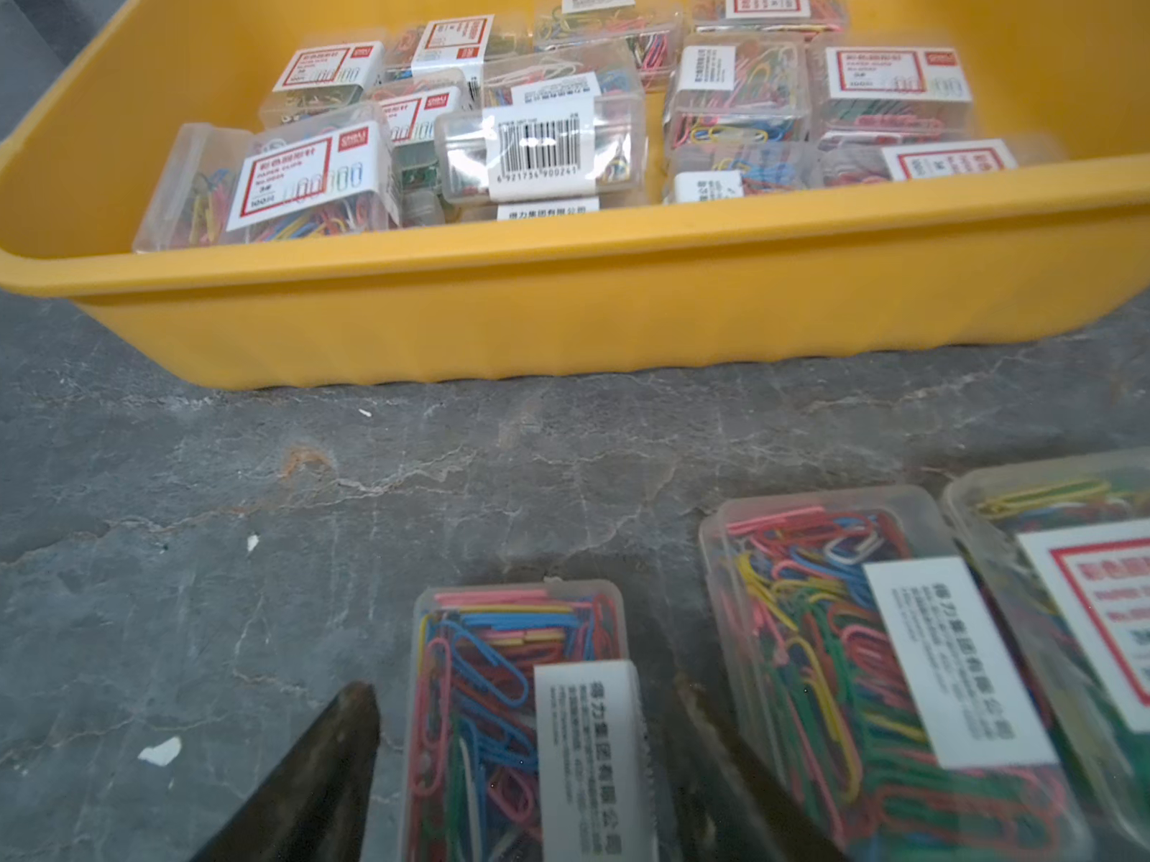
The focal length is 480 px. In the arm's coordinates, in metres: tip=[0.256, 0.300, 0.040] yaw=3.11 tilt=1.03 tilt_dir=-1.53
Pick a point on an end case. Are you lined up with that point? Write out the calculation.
End case: at (517, 715)
Going straight down, the gripper lands at: (526, 707)
Error right in the picture ~ -0.002 m
Error up in the picture ~ -0.001 m
Picture right, in the arm's axes = (cos(yaw), sin(yaw)) = (cos(3.11), sin(3.11)) = (-1.000, 0.032)
Picture up, in the arm's axes = (-sin(yaw), cos(yaw)) = (-0.032, -1.000)
Move = error right * picture right + error up * picture up = -0.002 * (-1.000, 0.032) + (-0.001) * (-0.032, -1.000) = (0.002, 0.001) m
Target = tip + move = (0.256, 0.300) + (0.002, 0.001) = (0.258, 0.301) m
Length of the move = sqrt(0.002**2 + 0.001**2) = 0.002 m
Lined up (within 0.02 m)? 0.002 < 0.02, so yes
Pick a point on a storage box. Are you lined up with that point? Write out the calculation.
Storage box: at (517, 327)
Going straight down, the gripper lands at: (526, 707)
Error right in the picture ~ -0.002 m
Error up in the picture ~ 0.085 m
Picture right, in the arm's axes = (cos(yaw), sin(yaw)) = (cos(3.11), sin(3.11)) = (-1.000, 0.032)
Picture up, in the arm's axes = (-sin(yaw), cos(yaw)) = (-0.032, -1.000)
Move = error right * picture right + error up * picture up = -0.002 * (-1.000, 0.032) + 0.085 * (-0.032, -1.000) = (-0.001, -0.085) m
Target = tip + move = (0.256, 0.300) + (-0.001, -0.085) = (0.255, 0.215) m
Length of the move = sqrt((-0.001)**2 + (-0.085)**2) = 0.085 m
Lined up (within 0.02 m)? 0.085 >= 0.02, so no
